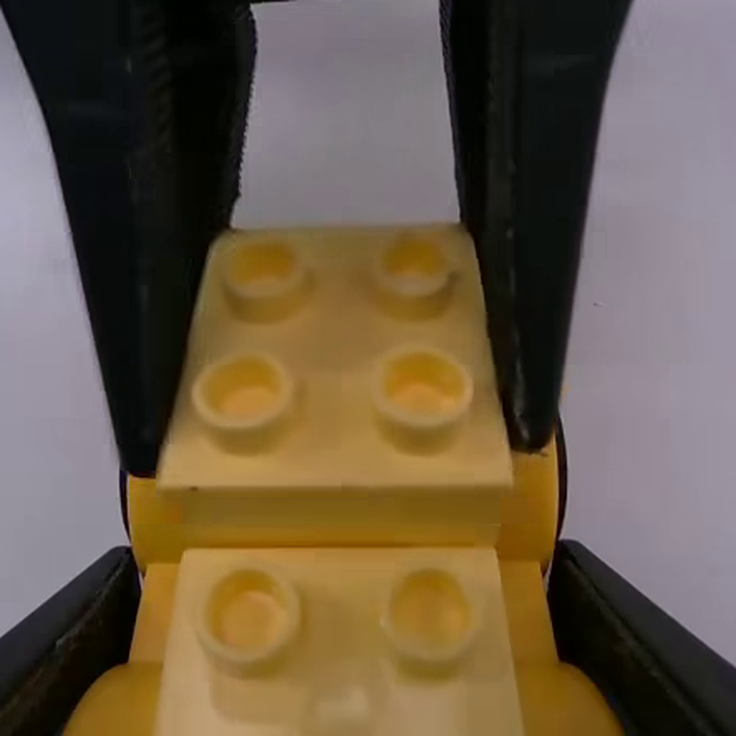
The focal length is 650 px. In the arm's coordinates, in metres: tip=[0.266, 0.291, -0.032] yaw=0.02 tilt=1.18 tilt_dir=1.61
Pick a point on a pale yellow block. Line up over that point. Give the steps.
Pale yellow block: pixel (519, 577)
Spot straight below the gripper: (348, 584)
Gap right in the picture ≈ 0.022 m
Gap up in the picture ≈ -0.005 m
Picture right, in the arm's axes = (cos(yaw), sin(yaw)) = (cos(0.02), sin(0.02)) = (1.000, 0.020)
Picture up, in the arm's axes = (-sin(yaw), cos(yaw)) = (-0.020, 1.000)
Move = gap right · picture right + gap up · picture up = 0.022 · (1.000, 0.020) + (-0.005) · (-0.020, 1.000) = (0.022, -0.005) m
New position = tip + move = (0.266, 0.291) + (0.022, -0.005) = (0.288, 0.286) m
Length of the move = √(0.022² + (-0.005)²) = 0.023 m
Lined up before the move (within 0.02 m)? 0.023 ≥ 0.02, so no
